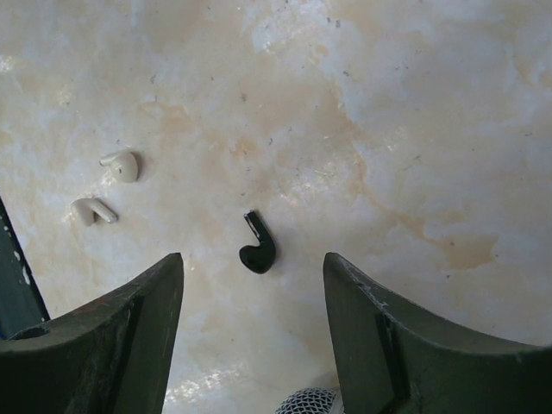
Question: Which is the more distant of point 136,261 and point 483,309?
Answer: Point 136,261.

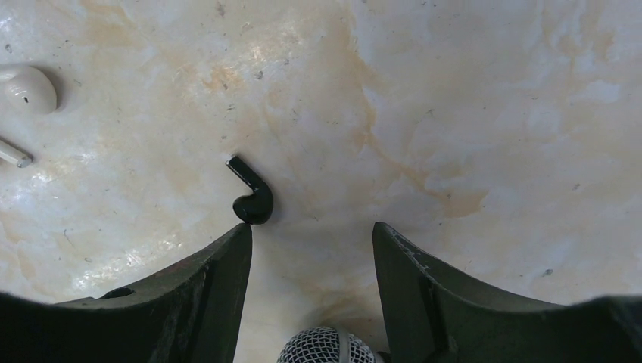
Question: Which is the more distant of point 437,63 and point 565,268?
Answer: Point 565,268.

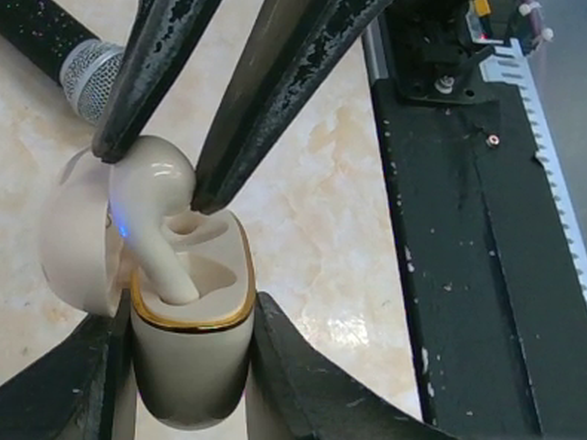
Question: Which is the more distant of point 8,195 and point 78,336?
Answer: Point 8,195.

